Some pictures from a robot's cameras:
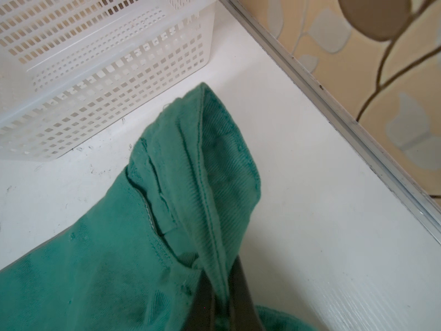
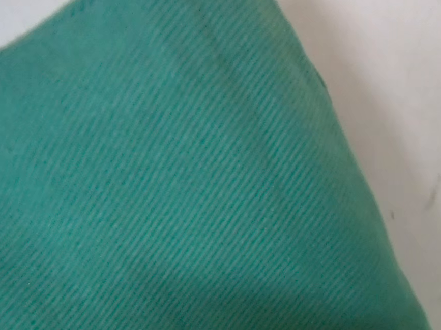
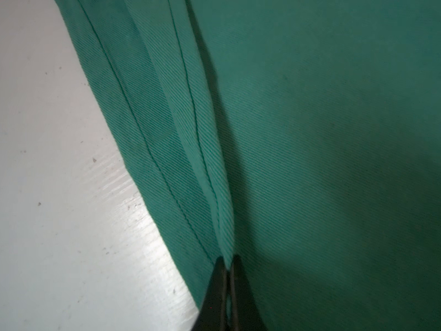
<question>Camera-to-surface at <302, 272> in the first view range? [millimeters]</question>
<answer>189</answer>
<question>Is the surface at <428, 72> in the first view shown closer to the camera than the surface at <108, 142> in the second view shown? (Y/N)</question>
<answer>N</answer>
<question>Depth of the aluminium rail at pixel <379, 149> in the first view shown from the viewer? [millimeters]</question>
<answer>265</answer>
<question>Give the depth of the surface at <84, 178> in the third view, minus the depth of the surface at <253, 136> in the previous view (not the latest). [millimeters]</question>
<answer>42</answer>
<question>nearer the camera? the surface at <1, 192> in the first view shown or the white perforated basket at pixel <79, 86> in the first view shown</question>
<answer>white perforated basket at pixel <79, 86> in the first view shown</answer>
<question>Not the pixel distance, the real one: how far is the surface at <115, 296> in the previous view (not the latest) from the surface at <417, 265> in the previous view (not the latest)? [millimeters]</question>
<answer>100</answer>
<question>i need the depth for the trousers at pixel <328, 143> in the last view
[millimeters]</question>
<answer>105</answer>
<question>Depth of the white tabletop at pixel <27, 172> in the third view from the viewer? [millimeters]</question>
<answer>128</answer>
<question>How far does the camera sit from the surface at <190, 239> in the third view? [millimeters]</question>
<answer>104</answer>
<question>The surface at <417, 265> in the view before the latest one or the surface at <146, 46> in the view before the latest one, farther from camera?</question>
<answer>surface at <417, 265> in the view before the latest one</answer>
